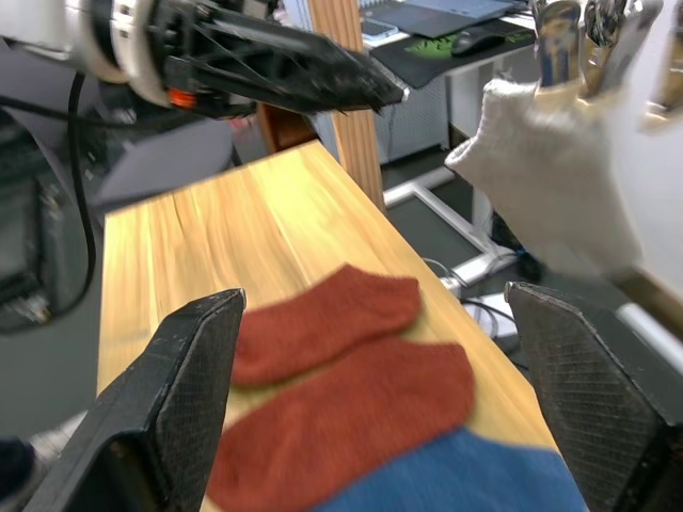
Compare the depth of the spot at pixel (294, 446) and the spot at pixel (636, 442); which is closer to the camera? The spot at pixel (636, 442)
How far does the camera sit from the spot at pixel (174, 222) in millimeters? Approx. 536 millimetres
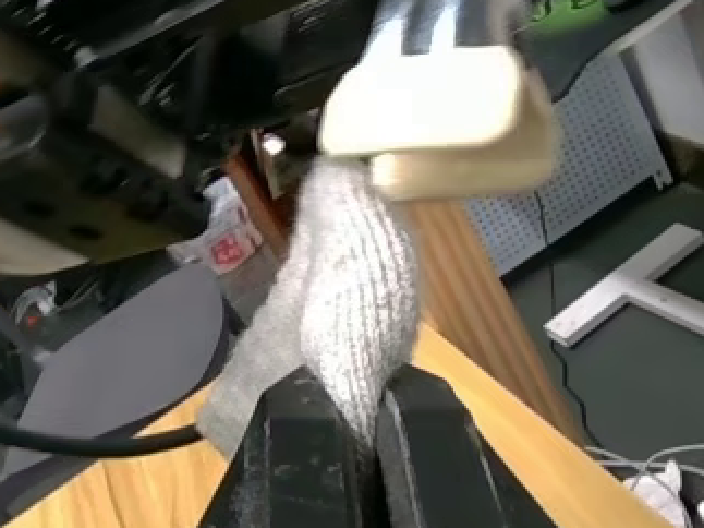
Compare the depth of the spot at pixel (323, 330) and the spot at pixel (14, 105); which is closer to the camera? The spot at pixel (323, 330)
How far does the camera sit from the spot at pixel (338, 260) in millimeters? Approx. 96 millimetres
